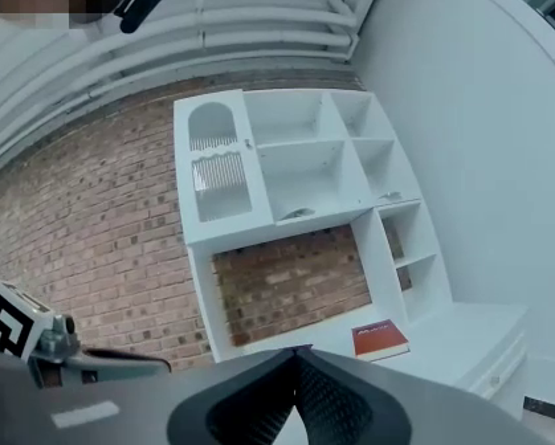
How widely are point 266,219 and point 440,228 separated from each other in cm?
102.4

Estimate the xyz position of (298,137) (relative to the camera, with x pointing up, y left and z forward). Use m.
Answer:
(0.471, -0.110, 1.075)

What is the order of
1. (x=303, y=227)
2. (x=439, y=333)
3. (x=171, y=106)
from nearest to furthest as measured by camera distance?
(x=439, y=333), (x=303, y=227), (x=171, y=106)

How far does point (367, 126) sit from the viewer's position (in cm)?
103.4

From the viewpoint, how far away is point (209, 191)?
27.29 inches

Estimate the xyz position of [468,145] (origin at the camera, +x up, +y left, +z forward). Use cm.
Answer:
(41.7, -90.9, 71.7)

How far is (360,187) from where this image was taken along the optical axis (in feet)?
2.602

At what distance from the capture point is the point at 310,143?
0.811 m

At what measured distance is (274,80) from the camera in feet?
4.354

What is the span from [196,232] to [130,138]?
976 millimetres

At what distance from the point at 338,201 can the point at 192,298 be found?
846mm

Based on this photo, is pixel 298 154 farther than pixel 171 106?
No

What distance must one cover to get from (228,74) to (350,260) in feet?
4.928

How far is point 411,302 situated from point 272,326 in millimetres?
728

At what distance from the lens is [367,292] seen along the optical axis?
0.945 m

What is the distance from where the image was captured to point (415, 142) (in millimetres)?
1044

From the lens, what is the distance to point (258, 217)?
670mm

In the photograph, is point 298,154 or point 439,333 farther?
point 298,154

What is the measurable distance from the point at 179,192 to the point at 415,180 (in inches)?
39.10

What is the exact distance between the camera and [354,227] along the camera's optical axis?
922mm

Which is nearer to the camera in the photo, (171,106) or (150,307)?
(150,307)

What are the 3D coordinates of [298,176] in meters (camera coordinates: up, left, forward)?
(0.233, -0.105, 1.011)

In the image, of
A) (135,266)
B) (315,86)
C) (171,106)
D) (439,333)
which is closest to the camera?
(439,333)
